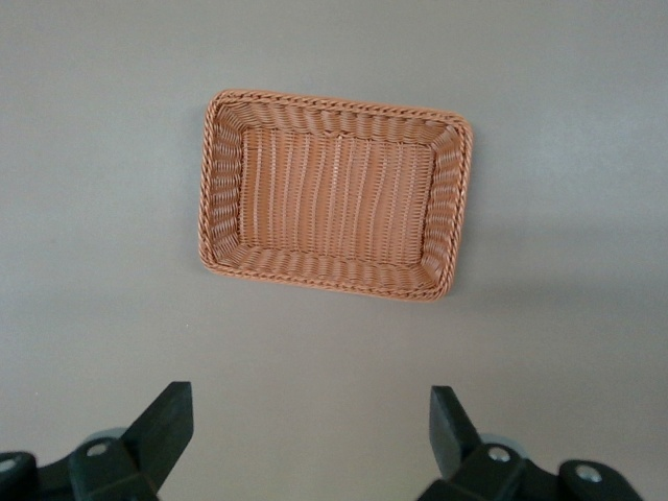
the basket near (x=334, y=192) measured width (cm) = 24.5
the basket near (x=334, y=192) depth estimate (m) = 0.583
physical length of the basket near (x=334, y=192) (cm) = 34.7
